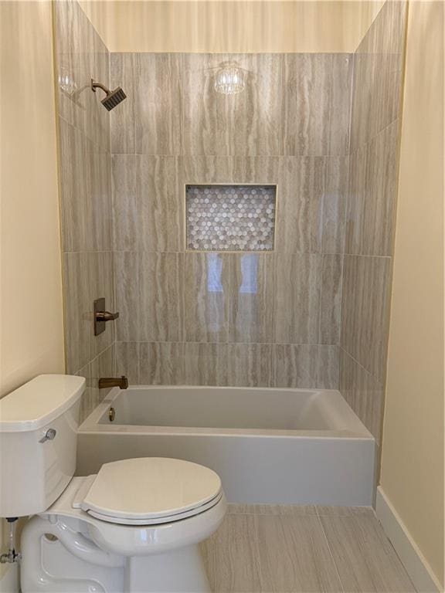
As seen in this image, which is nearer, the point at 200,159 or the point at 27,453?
the point at 27,453

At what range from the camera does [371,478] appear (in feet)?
6.61

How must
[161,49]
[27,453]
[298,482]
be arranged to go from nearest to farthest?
[27,453]
[298,482]
[161,49]

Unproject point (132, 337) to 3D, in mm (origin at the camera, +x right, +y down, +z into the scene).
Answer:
(-582, 267, 2682)

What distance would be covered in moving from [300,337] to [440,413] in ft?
4.23

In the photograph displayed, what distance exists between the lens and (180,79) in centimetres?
247

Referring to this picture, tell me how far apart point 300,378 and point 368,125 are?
154cm

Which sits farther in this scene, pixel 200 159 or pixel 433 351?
pixel 200 159

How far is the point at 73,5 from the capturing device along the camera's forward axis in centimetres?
194

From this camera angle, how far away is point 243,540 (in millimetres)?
1817

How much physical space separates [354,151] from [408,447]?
163cm

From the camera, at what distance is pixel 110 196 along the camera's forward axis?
2.55 metres

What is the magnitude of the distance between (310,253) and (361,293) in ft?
1.57

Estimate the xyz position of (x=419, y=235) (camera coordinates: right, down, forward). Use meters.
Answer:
(0.75, -0.23, 1.58)

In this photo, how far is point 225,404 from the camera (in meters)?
2.68

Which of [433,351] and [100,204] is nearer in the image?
[433,351]

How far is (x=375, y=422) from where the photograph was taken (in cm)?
202

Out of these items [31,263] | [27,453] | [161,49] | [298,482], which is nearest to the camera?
[27,453]

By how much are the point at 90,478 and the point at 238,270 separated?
4.83 feet

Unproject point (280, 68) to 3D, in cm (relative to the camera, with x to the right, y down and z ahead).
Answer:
(34, -135, 246)

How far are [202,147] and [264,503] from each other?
6.59ft

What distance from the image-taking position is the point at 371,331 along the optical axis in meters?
2.07

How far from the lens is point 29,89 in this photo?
159 cm
